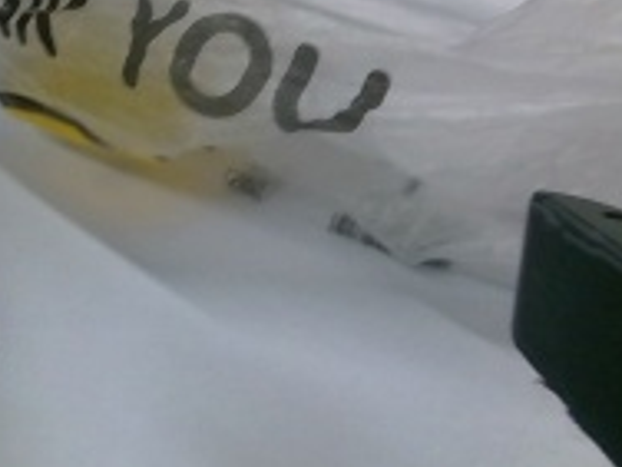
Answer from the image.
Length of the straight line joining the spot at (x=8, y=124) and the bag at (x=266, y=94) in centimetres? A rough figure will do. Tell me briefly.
Straight line: 13 cm.
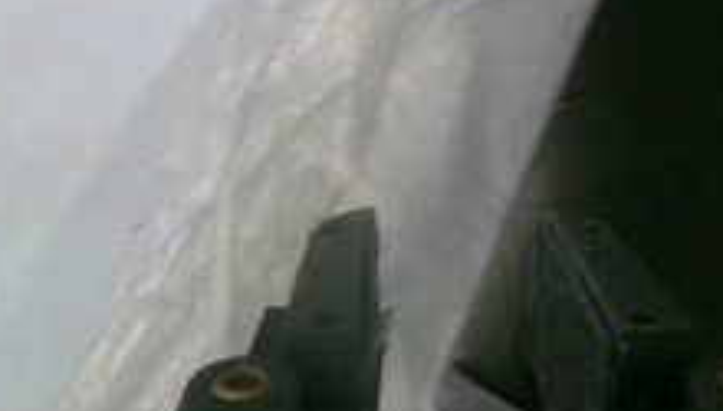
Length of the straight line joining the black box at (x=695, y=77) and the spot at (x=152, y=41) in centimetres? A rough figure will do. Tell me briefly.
Straight line: 15 cm.
